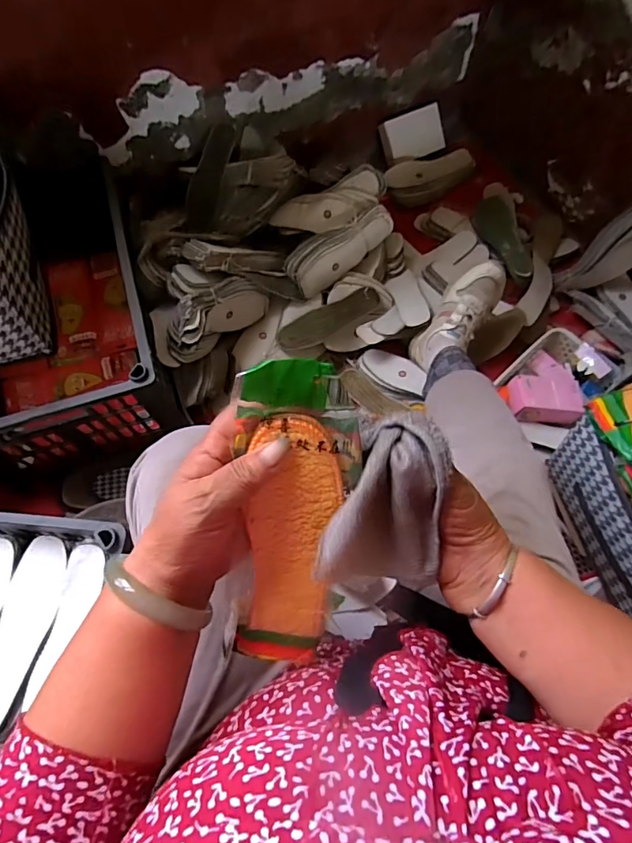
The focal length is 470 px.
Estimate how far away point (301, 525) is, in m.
0.285
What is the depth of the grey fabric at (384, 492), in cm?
30.6
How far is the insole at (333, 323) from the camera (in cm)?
92.4
